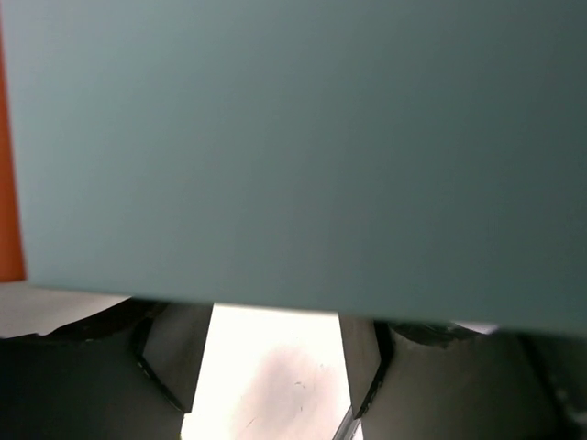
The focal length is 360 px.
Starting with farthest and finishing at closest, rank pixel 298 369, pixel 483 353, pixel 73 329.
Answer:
pixel 298 369 → pixel 73 329 → pixel 483 353

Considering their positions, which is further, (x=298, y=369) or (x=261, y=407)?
(x=298, y=369)

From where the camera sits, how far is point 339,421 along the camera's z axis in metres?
0.59

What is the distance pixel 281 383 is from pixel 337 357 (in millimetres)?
206

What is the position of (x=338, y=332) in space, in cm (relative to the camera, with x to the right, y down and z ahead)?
(8.9, 18.4, 60.9)

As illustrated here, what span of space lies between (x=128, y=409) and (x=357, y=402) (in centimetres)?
6.5

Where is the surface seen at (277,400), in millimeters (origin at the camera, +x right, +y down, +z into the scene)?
(-10, 201, 408)

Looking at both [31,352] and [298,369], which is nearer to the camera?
[31,352]

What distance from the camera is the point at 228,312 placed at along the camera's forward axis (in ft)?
1.10

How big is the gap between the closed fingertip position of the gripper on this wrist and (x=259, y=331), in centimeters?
25.3

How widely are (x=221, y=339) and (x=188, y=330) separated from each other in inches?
8.74

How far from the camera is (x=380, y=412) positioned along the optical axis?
0.259 feet

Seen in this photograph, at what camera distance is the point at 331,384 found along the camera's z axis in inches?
22.21

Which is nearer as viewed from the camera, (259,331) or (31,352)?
(31,352)

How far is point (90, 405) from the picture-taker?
6.2cm

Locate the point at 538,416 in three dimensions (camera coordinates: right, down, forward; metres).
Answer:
(0.024, 0.019, 0.035)

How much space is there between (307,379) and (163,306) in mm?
438

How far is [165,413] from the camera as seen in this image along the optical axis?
94 mm

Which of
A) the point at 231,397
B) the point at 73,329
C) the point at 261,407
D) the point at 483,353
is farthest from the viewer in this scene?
the point at 261,407

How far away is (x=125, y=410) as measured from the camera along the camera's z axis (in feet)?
0.24

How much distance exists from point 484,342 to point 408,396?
2.7 cm

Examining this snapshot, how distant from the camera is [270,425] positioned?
390 mm

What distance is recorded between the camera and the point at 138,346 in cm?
7.6

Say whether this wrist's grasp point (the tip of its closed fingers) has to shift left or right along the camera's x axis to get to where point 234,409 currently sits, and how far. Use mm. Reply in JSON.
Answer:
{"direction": "left", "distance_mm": 44}

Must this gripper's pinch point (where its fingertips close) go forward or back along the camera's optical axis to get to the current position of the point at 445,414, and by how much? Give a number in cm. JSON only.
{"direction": "back", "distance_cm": 9.5}

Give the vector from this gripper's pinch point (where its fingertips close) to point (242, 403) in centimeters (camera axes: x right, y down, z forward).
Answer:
(-3.7, 15.8, 19.8)
